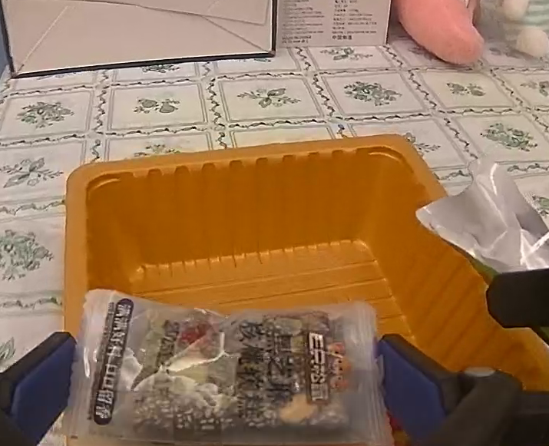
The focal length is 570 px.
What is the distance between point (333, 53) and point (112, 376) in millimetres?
513

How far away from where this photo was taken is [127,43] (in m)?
0.53

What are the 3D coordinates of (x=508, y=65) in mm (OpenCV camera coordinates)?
(268, -175, 597)

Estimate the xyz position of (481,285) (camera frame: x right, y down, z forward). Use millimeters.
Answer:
(106, 32, 280)

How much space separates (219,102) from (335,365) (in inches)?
15.51

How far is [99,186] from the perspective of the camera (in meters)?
0.32

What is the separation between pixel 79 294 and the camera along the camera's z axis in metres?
0.25

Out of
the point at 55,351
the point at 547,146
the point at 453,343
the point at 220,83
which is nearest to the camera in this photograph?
the point at 55,351

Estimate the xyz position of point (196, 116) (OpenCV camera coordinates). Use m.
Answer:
(-0.066, -0.092, 0.486)

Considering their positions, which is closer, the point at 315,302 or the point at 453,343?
the point at 453,343

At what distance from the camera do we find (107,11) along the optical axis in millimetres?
507

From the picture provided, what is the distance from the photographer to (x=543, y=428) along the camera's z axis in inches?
3.45

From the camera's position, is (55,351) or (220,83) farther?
(220,83)

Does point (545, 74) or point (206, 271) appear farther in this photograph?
point (545, 74)

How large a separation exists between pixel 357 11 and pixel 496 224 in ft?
1.47

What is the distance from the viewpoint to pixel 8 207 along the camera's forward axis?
0.39 metres

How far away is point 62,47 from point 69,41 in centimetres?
1.0

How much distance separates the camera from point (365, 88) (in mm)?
536

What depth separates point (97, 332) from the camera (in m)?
0.14

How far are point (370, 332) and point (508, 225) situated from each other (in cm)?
8.2

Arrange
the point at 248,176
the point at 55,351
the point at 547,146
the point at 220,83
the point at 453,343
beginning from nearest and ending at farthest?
the point at 55,351, the point at 453,343, the point at 248,176, the point at 547,146, the point at 220,83

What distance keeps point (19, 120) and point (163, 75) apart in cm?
14.6

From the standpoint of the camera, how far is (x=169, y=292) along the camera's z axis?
1.125 feet
